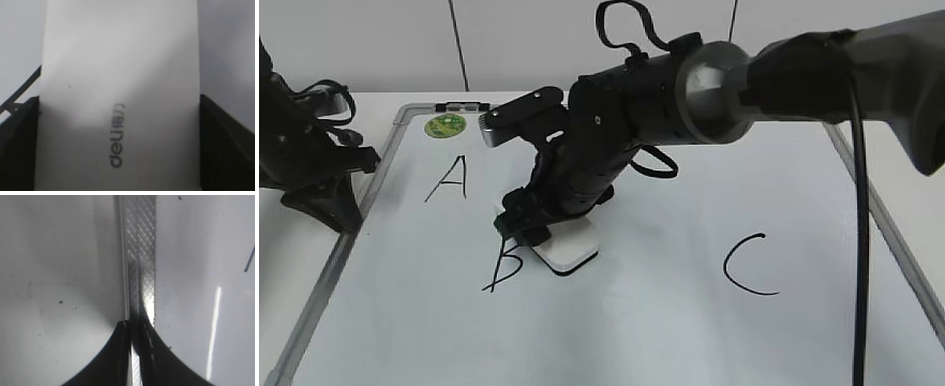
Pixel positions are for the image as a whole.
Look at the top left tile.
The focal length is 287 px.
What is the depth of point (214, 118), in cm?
9.7
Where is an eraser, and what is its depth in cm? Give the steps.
Pixel: (118, 93)
Endpoints: (41, 87), (199, 87)
Span in the image = 199 - 41 = 158 px
Real span ≈ 6.1 cm
Depth = focal length · real span / span in the image = 287 · 6.1 / 158 = 11.1 cm
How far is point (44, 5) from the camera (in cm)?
17.5
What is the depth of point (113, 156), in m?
0.104
